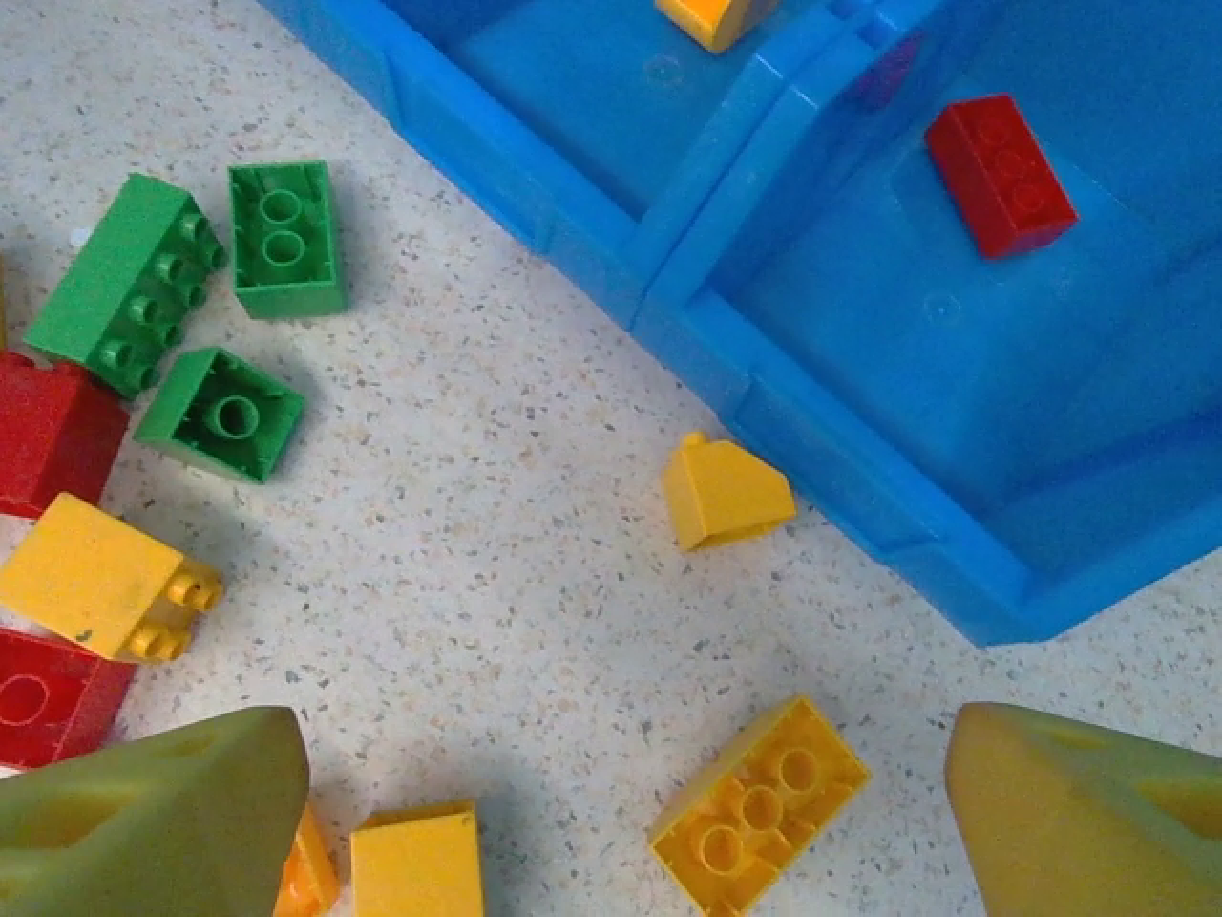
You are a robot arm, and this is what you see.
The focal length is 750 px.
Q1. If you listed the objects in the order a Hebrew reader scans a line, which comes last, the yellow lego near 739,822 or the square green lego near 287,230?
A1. the square green lego

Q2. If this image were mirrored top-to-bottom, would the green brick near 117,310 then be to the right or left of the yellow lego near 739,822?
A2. left

